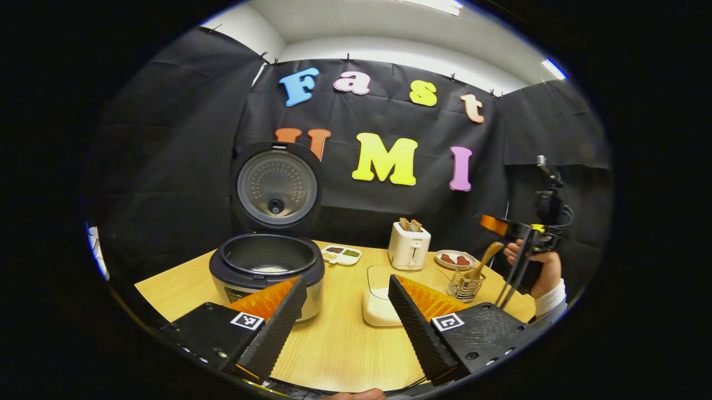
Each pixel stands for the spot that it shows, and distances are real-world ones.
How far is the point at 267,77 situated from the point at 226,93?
373 mm

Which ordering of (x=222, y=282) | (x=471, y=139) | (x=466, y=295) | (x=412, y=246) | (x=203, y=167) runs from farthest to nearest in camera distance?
(x=471, y=139)
(x=203, y=167)
(x=412, y=246)
(x=466, y=295)
(x=222, y=282)

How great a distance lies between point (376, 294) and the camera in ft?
1.245

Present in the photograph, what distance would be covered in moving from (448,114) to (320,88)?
842 millimetres

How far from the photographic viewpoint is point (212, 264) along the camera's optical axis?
0.225 metres

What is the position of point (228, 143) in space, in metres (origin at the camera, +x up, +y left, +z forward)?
(0.380, 0.719, 0.785)

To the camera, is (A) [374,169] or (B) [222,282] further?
(A) [374,169]

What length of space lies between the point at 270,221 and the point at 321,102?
0.902 metres

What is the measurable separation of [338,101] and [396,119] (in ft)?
1.232

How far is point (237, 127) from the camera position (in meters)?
0.811

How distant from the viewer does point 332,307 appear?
363mm

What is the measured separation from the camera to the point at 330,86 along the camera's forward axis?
0.913 m

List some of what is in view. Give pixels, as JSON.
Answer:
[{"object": "open cooker", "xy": [267, 267]}]

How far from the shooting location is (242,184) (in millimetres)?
355

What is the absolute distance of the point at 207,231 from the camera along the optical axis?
2.349 ft

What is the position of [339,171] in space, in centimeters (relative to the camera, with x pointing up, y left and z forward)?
(18.1, 7.5, 93.9)

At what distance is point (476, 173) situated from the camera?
895 mm
